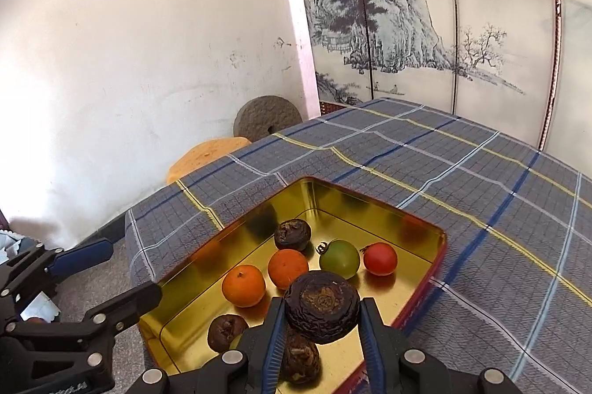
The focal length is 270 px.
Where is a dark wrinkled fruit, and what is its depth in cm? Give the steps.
Location: (323, 312)
Endpoints: (289, 286), (354, 326)
Span in the image = √((354 − 289)² + (326 − 286)²) = 76 px
Real span ≈ 3.3 cm
Depth = focal length × real span / span in the image = 270 × 3.3 / 76 = 11.7 cm
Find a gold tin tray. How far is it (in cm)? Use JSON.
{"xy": [183, 334], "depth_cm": 22.4}
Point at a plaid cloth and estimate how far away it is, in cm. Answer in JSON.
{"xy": [545, 290], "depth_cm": 20.5}
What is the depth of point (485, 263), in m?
0.243
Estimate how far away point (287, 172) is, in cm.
38.6
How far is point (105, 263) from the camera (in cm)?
126.3
